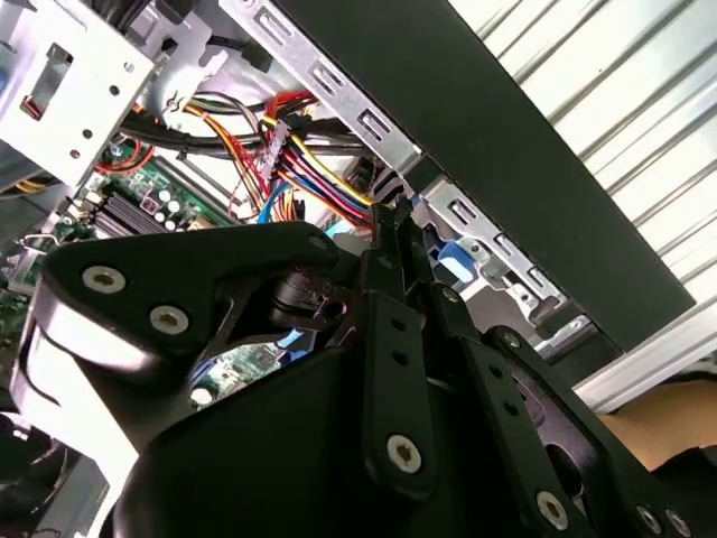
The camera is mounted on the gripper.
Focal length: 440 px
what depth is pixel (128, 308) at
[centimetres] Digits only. 6.9
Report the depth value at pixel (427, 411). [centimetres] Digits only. 7.5
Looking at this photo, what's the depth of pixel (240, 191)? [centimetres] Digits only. 33.2
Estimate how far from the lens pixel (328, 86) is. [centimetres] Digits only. 14.8
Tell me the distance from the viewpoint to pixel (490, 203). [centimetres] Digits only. 16.4
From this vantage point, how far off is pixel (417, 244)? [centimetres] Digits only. 14.8
